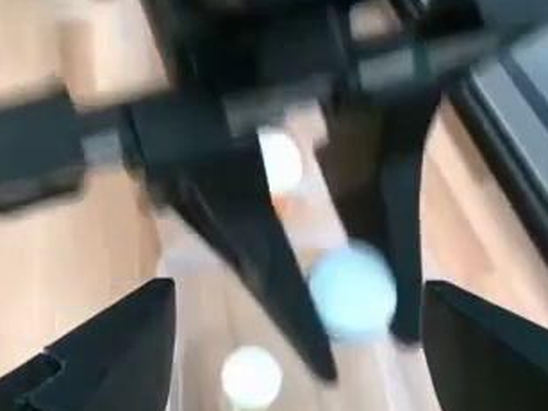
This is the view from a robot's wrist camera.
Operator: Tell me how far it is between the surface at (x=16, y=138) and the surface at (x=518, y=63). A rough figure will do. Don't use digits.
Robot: Two hundred twelve centimetres
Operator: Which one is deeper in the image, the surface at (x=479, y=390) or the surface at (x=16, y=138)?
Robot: The surface at (x=16, y=138)
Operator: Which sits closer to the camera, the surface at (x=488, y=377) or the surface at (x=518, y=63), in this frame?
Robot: The surface at (x=488, y=377)
